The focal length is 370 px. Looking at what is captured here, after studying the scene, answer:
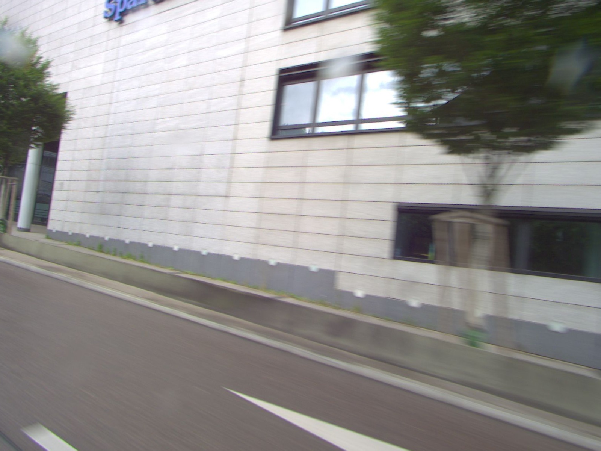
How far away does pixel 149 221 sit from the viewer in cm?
1508

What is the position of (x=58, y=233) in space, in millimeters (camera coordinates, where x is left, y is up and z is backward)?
(12187, -400, -18338)

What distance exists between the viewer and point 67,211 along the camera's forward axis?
59.8 ft

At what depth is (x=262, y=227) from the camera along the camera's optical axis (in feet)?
40.1

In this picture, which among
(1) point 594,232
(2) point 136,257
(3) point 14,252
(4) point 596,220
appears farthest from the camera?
(2) point 136,257

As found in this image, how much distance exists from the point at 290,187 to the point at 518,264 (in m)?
6.55

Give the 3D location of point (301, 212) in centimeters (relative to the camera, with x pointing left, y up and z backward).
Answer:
(-2, 39, -1156)

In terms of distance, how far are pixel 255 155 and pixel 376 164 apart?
434 cm

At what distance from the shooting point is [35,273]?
804 centimetres

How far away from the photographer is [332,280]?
10742 millimetres

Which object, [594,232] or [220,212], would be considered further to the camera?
[220,212]

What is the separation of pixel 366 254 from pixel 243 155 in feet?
18.4

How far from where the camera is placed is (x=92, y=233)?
16978mm

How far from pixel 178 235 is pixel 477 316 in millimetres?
11448

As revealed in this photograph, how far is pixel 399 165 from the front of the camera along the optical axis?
10.2 meters

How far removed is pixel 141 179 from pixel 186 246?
4118 mm

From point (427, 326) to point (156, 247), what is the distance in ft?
34.6

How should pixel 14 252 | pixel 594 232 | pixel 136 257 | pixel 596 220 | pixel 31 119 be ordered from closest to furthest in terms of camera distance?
pixel 596 220 < pixel 594 232 < pixel 14 252 < pixel 31 119 < pixel 136 257

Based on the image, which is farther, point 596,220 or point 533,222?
point 533,222

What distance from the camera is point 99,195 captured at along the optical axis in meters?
17.0

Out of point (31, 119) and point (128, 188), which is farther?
point (128, 188)

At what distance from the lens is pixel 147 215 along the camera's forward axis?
15214mm

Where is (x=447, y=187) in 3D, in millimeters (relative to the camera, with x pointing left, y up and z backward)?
(-3711, 917, -9527)
